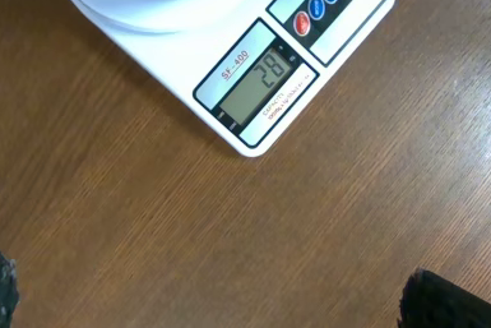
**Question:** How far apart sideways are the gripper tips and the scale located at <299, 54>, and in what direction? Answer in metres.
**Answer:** 0.055 m right.

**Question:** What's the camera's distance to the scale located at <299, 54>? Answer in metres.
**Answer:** 0.274 m.

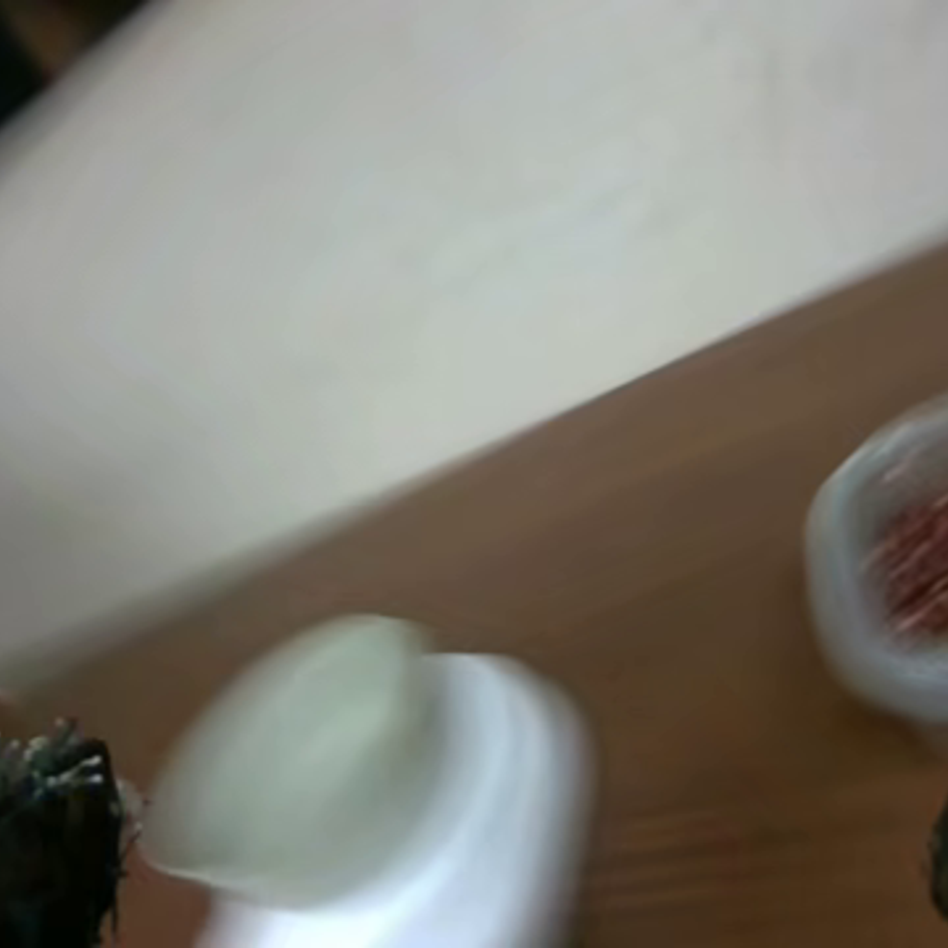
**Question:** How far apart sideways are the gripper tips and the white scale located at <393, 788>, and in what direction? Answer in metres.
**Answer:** 0.052 m left.

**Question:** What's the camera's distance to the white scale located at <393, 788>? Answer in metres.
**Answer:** 0.294 m.

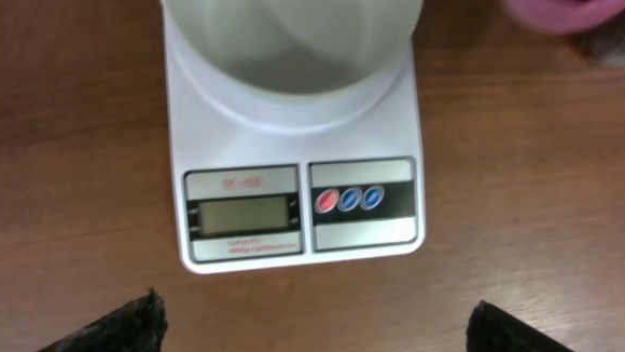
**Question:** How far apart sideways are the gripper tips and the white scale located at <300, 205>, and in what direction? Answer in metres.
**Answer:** 0.013 m left.

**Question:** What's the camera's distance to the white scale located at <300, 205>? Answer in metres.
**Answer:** 0.216 m.

